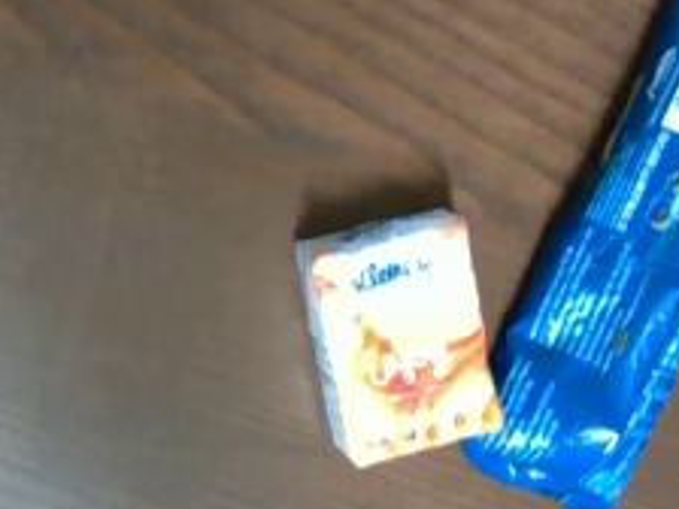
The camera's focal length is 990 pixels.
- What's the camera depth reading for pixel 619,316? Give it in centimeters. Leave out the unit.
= 36.0
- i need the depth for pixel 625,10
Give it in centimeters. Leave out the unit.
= 37.9
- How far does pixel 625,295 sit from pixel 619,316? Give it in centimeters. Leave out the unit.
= 0.7
